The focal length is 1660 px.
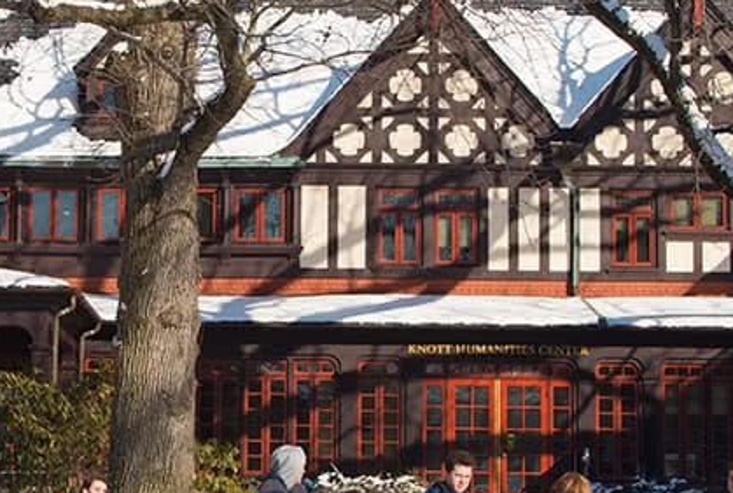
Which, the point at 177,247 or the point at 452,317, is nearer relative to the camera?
the point at 177,247

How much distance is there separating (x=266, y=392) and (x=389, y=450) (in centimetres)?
221

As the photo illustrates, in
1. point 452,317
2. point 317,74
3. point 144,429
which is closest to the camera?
point 144,429

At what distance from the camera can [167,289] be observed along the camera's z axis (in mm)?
17775

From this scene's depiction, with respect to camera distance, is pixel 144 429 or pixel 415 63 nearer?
pixel 144 429

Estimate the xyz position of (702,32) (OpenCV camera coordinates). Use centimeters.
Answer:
(542, -346, 2674)

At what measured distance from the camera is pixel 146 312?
17744 millimetres

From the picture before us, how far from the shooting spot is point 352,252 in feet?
91.6

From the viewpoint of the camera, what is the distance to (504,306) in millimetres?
26557

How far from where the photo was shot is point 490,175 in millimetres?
27730

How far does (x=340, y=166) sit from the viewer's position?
27.9m

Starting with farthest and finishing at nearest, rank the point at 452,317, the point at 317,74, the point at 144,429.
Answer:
the point at 317,74, the point at 452,317, the point at 144,429

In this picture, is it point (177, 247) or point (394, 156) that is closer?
point (177, 247)

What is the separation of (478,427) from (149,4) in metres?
14.4

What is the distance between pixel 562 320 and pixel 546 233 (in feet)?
9.37

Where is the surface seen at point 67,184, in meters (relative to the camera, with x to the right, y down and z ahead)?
(-5.00, -1.03, 28.31)

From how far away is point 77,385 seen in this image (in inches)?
824

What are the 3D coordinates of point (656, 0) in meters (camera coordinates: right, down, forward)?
(5.52, -4.66, 31.52)

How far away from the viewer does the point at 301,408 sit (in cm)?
2713

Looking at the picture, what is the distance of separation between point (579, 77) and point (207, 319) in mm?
8235

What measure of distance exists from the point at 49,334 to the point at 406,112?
7.64m

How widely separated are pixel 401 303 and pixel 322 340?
1407 mm

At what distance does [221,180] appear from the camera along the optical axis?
28.1m
